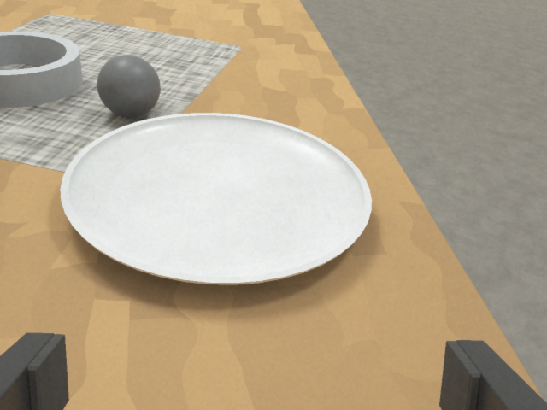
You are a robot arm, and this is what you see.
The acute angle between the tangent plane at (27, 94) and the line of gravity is 0 deg.
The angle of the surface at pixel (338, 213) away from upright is 70 deg.
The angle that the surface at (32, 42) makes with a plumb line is 0 deg.
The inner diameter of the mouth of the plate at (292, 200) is 16.1 centimetres.
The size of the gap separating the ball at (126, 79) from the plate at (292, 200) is 1.7 centimetres.
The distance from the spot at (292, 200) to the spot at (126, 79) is 14.1 centimetres.
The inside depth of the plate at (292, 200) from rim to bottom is 1.0 centimetres.
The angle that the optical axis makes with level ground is 35 deg.
